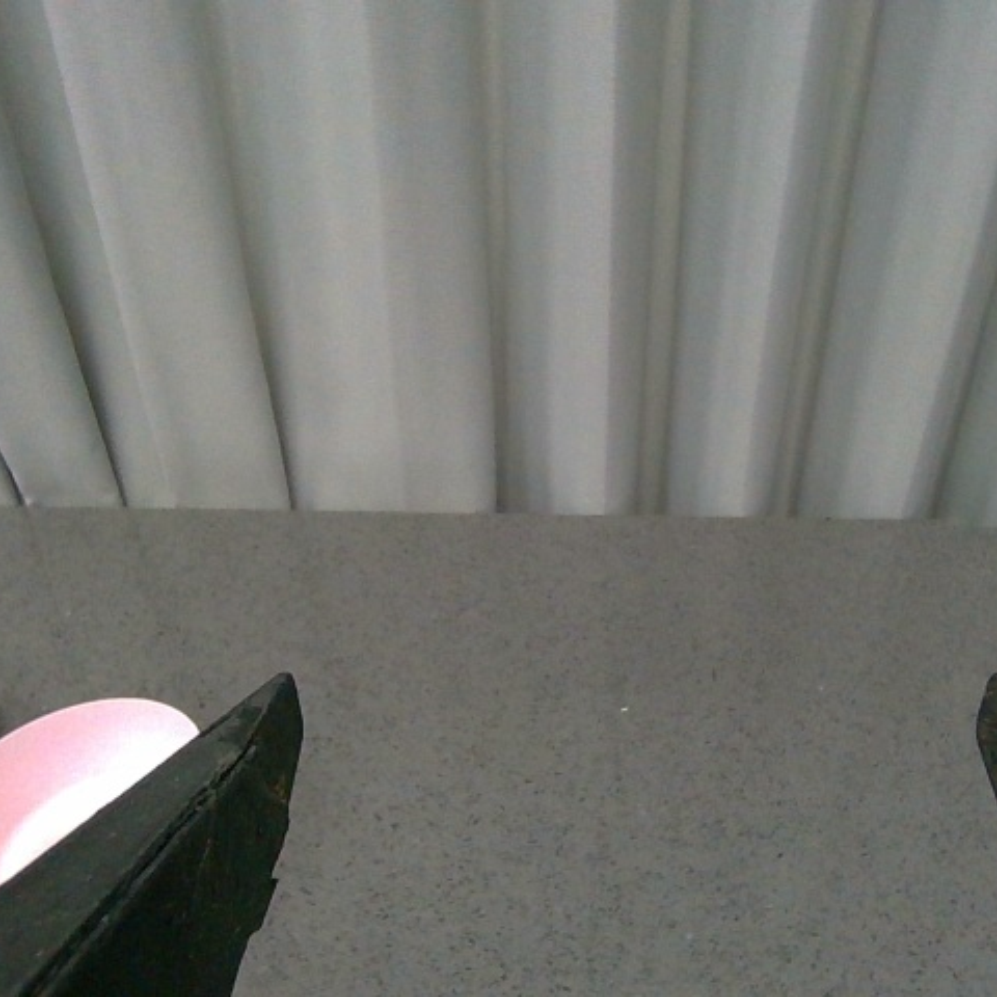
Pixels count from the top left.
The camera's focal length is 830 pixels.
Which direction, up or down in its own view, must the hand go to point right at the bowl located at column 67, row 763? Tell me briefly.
Down, in its own frame.
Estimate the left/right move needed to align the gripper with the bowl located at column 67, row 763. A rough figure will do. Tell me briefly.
From here, 266 millimeters left.
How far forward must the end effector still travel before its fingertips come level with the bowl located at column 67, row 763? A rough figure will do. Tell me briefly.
Around 230 millimeters to go.
